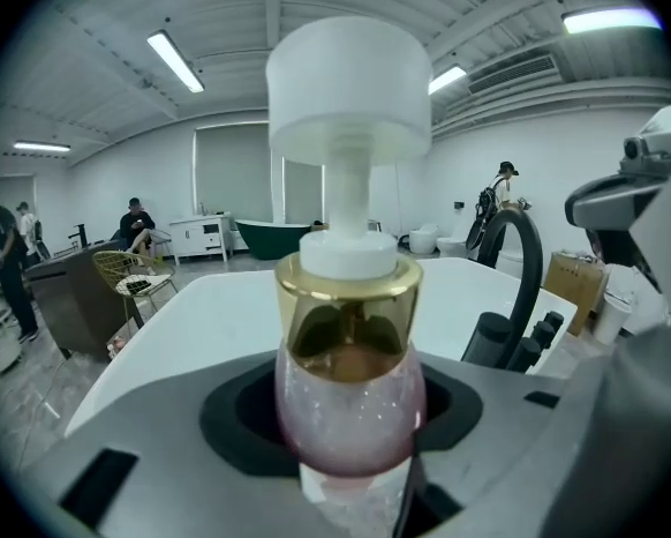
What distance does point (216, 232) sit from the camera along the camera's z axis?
97.25 inches

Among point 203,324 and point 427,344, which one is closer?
point 203,324

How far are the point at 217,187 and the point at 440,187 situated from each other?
441.3 centimetres

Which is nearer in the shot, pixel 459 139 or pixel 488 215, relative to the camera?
pixel 488 215

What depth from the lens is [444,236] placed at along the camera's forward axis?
3.216 meters

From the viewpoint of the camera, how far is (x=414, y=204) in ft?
11.895

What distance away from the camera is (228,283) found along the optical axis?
64.7 cm

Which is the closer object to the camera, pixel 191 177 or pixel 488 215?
pixel 488 215

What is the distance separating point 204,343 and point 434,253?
3716mm

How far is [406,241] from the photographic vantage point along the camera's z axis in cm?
381.7

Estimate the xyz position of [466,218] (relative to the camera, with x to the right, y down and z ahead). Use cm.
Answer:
(237.7, -90.3, 264.1)

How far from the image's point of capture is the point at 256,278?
0.675 metres

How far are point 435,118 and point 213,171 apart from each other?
433.8cm

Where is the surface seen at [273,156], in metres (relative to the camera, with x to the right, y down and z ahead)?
(-1.143, -2.063, 2.762)

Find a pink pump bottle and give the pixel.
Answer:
[346, 398]

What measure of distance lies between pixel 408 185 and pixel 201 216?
4.122m

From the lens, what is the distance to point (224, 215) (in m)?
2.524

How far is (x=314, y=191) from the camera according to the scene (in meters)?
3.236
